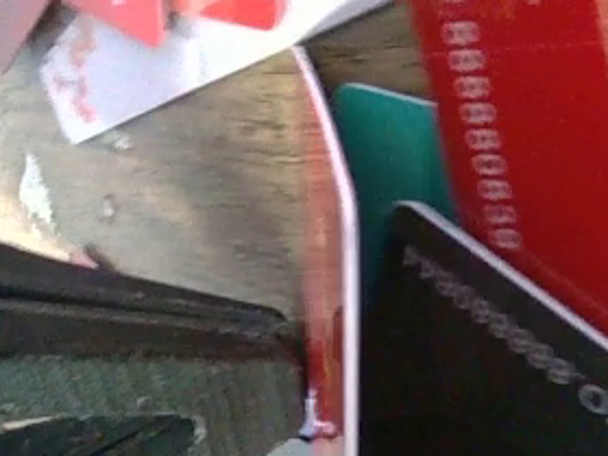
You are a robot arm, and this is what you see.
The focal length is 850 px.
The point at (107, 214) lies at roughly 0.153 m from the camera.
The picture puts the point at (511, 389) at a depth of 0.080 m.
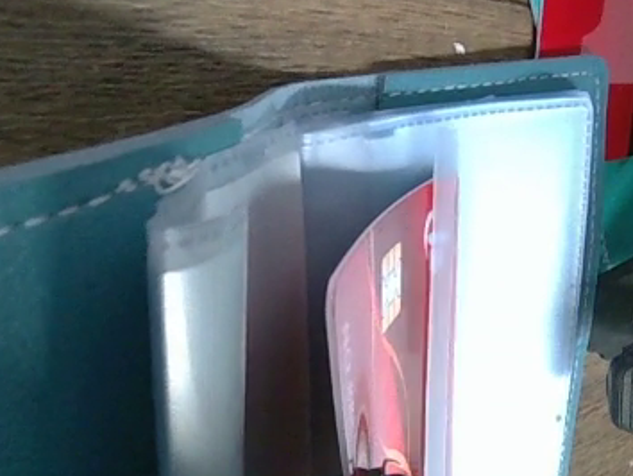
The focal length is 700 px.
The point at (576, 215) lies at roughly 0.132 m from the camera.
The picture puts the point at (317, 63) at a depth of 0.102 m.
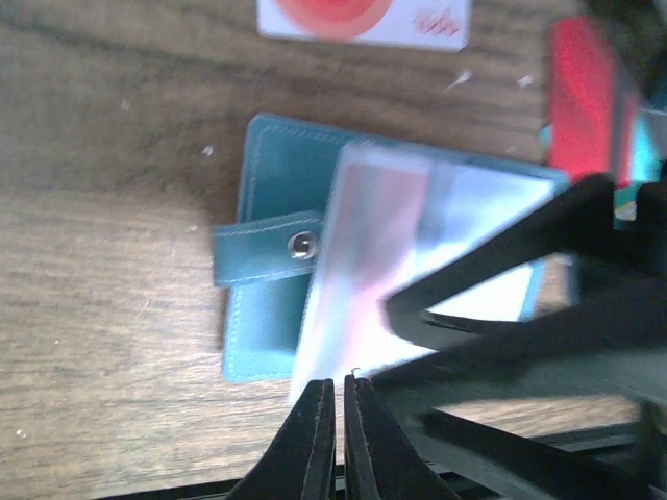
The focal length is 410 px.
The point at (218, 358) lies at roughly 0.176 m from the camera.
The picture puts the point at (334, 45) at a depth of 0.154 m.
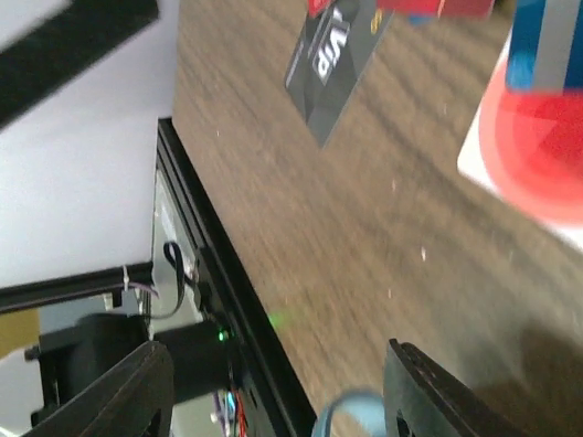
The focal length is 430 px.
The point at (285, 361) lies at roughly 0.319 m from the camera.
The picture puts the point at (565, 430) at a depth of 0.131 m.
